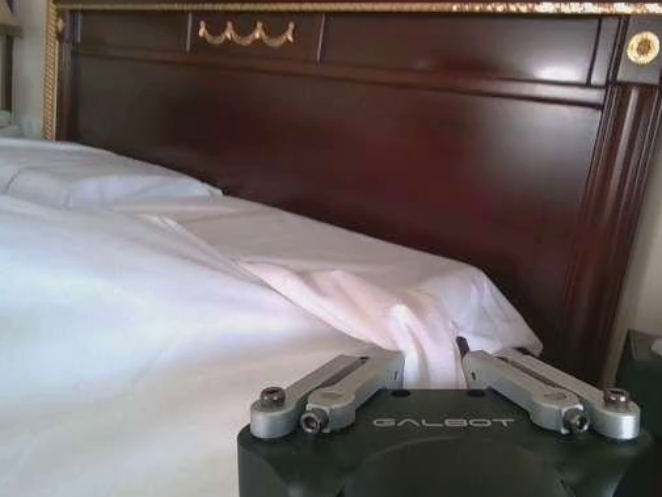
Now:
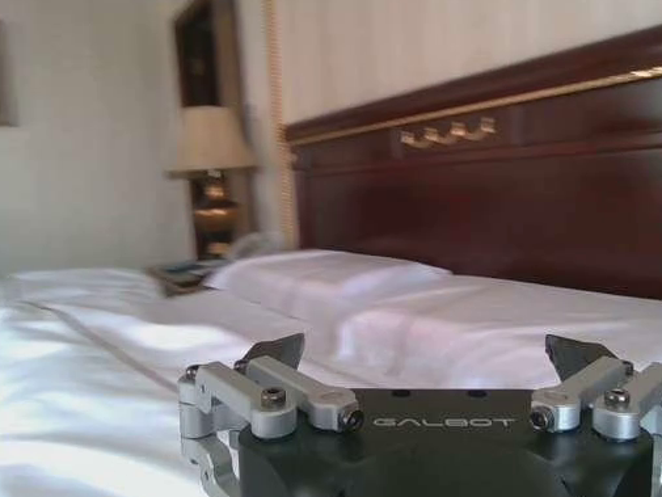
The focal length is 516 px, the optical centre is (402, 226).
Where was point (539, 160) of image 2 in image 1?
[338, 83]
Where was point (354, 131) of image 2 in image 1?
[142, 7]
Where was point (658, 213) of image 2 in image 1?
[442, 162]
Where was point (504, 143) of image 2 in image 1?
[304, 56]
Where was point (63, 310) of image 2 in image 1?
out of view
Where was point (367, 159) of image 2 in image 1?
[153, 45]
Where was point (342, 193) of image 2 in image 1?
[118, 81]
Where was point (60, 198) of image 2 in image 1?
out of view
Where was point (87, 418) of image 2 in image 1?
out of view
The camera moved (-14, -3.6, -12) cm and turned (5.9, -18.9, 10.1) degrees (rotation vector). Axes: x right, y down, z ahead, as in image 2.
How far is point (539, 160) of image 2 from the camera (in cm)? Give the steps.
Match in image 1: (338, 83)
Lens distortion: small
With the camera's turn undone = (338, 83) rotated by (-5.9, 18.9, -10.1) degrees = (489, 136)
Shift in x = 489 - 539 = -50 px
Pixels from centre = 489 - 402 = 87 px
Depth = (focal length * move right - pixels from centre * move ahead) / shift = (516 * (-14) - 87 * (-12)) / (-50) = (-7224 - (-1044)) / (-50) = -6180 / (-50) = 123.6 cm
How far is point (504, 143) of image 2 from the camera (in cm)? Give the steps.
Match in image 1: (304, 56)
Lens distortion: small
With the camera's turn undone = (304, 56) rotated by (-5.9, 18.9, -10.1) degrees = (453, 120)
Shift in x = 453 - 504 = -51 px
Pixels from centre = 453 - 402 = 51 px
Depth = (focal length * move right - pixels from centre * move ahead) / shift = (516 * (-14) - 51 * (-12)) / (-51) = (-7224 - (-612)) / (-51) = -6612 / (-51) = 129.6 cm
